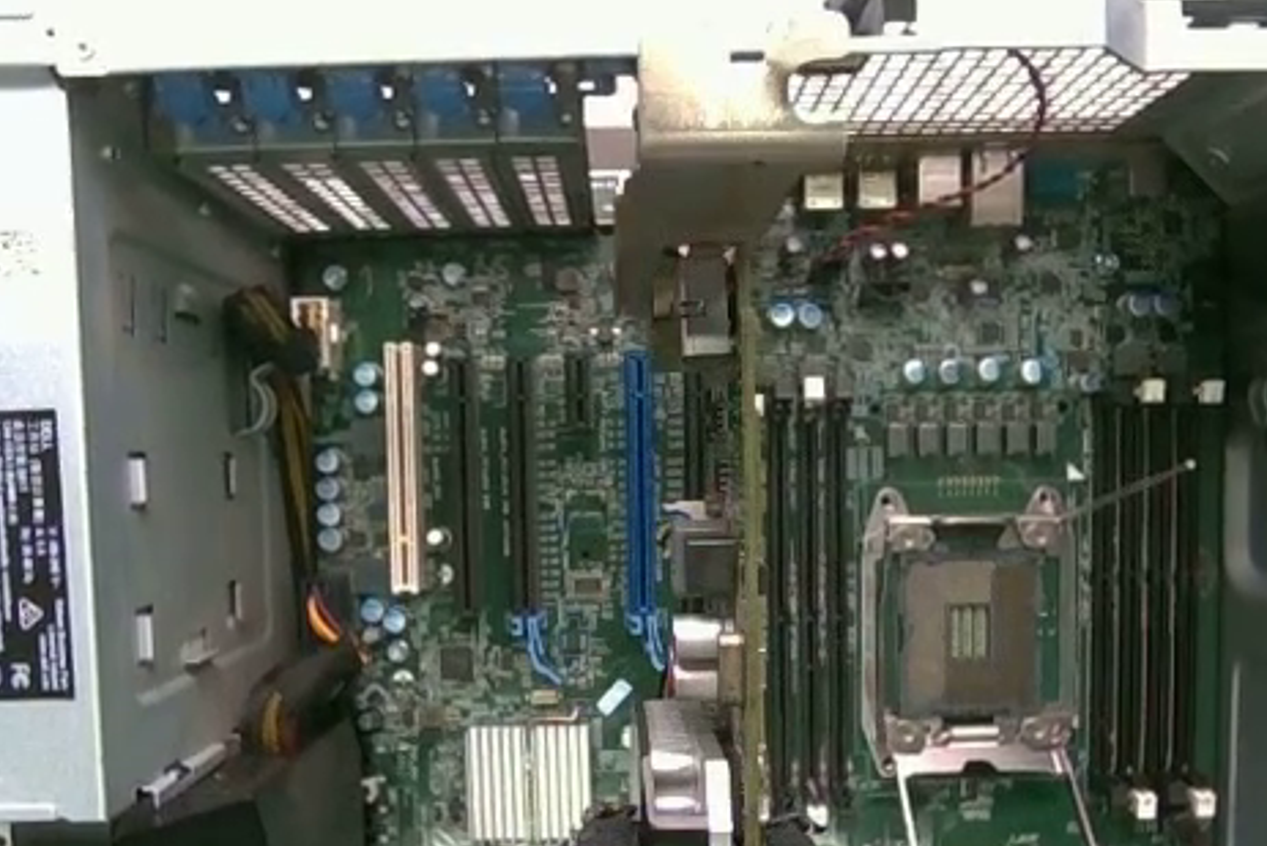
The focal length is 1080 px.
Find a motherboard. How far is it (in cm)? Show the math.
Location: (991, 425)
Opposite edges: (327, 565), (1213, 565)
Size in pixels = 1213 − 327 = 886 px
True size ≈ 31.3 cm
Depth = focal length × true size ÷ size in pixels = 1080 × 31.3 ÷ 886 = 38.2 cm
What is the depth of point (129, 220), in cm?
25.8
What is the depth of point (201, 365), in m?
0.302
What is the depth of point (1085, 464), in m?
0.378
